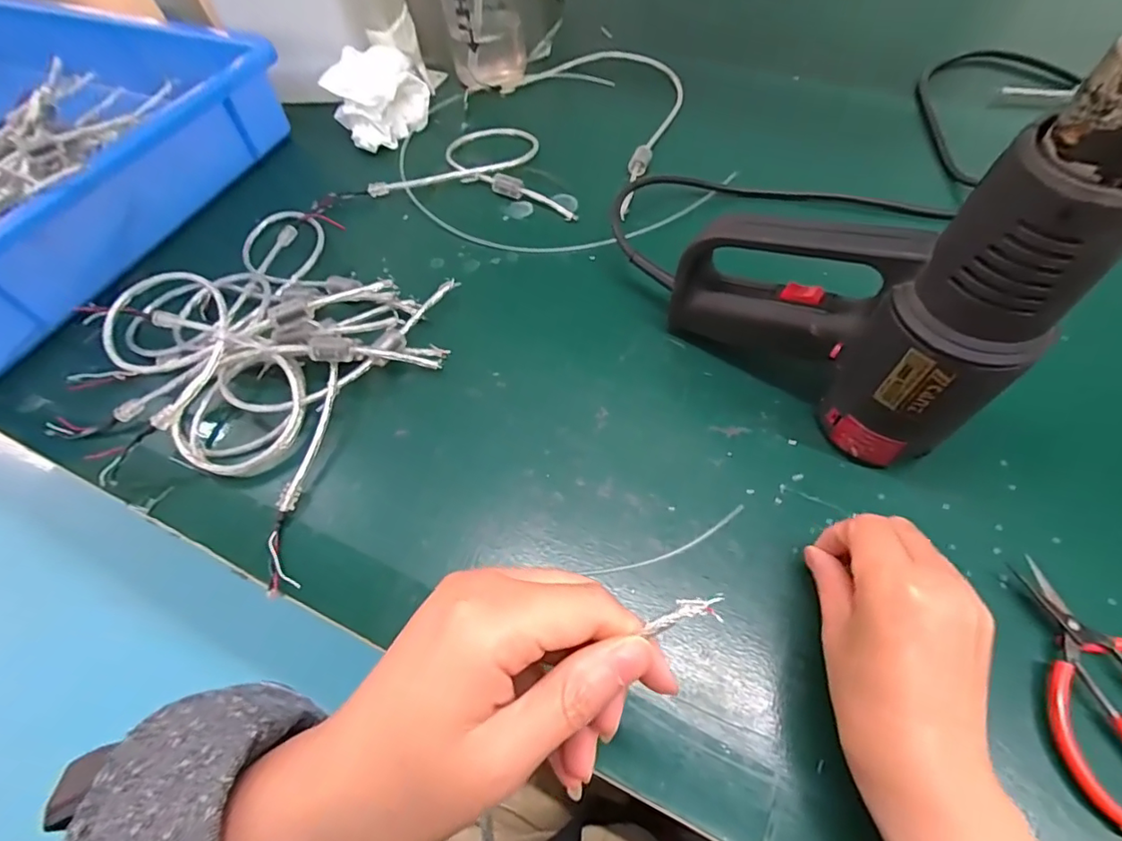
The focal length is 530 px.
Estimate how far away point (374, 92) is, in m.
0.479
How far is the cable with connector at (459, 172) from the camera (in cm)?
48.7
